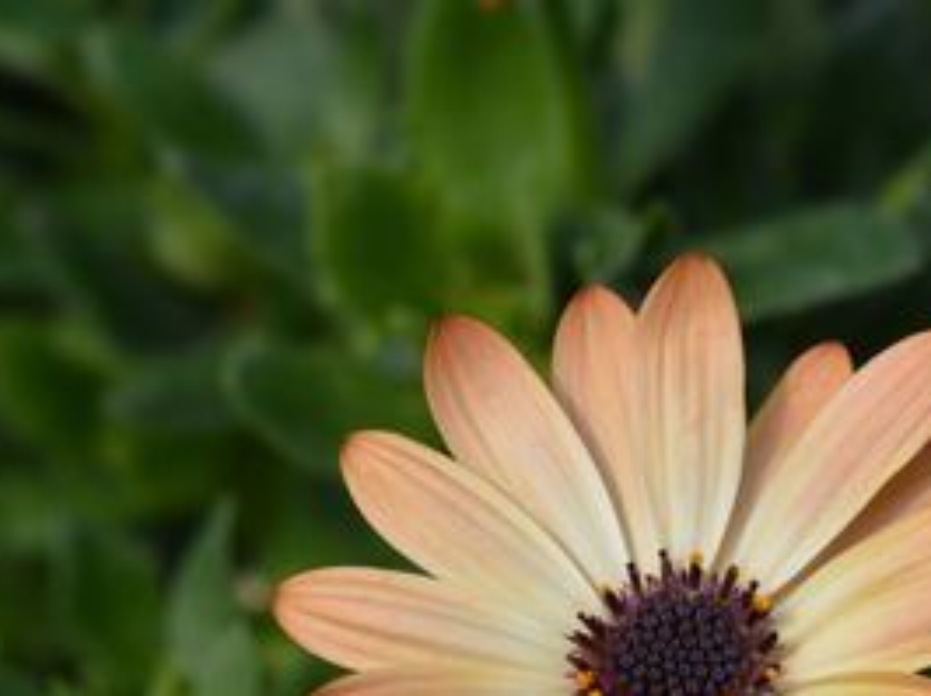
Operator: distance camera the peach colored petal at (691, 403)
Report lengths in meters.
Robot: I'd estimate 0.280 meters.
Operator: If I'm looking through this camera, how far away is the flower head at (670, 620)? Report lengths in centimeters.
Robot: It's about 29.0 centimeters away.
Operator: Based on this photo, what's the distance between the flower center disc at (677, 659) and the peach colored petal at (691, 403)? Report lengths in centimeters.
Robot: About 1.9 centimeters apart.
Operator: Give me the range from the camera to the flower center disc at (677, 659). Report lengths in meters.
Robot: Roughly 0.284 meters.
